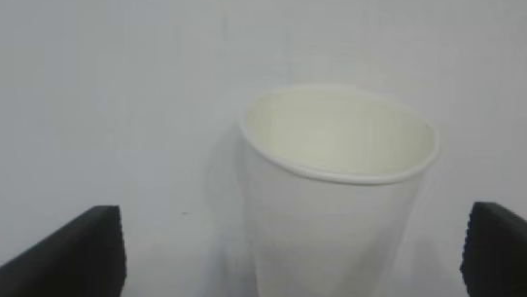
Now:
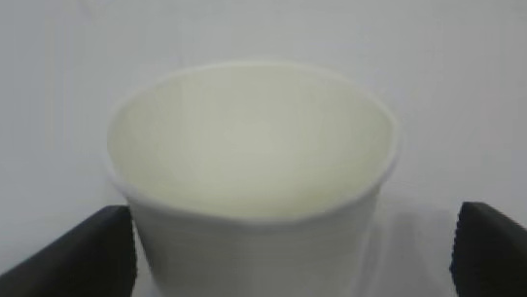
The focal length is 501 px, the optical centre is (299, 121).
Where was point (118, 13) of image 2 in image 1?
[235, 42]
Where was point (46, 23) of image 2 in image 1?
[181, 45]
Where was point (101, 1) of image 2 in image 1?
[224, 33]
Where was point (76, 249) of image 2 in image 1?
on the gripper
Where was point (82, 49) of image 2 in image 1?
[204, 66]
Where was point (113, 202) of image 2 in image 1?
[211, 185]
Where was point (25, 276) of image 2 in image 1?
on the gripper
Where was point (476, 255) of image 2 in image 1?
on the gripper
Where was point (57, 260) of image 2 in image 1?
on the gripper
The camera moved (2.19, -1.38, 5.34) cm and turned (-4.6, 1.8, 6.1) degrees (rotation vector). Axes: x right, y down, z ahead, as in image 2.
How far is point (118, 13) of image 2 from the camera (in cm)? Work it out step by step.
Match in image 1: (235, 42)
Lens distortion: small
With the camera's turn undone = (235, 42) rotated by (4.6, -1.8, -6.1) degrees = (207, 8)
Disparity in x = 207 - 118 = 89 px
Pixels from centre = 207 - 299 = -92 px
Depth = (focal length × move right - pixels from centre × move ahead) / disparity = (501 × 2.19 - (-92) × 5.34) / 89 = (1097.19 - (-491.28)) / 89 = 1588.47 / 89 = 17.8 cm
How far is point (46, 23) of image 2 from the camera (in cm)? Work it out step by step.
Match in image 1: (181, 45)
Lens distortion: small
With the camera's turn undone = (181, 45) rotated by (4.6, -1.8, -6.1) degrees = (153, 17)
Disparity in x = 153 - 46 = 107 px
Pixels from centre = 153 - 299 = -146 px
Depth = (focal length × move right - pixels from centre × move ahead) / disparity = (501 × 2.19 - (-146) × 5.34) / 107 = (1097.19 - (-779.64)) / 107 = 1876.83 / 107 = 17.5 cm
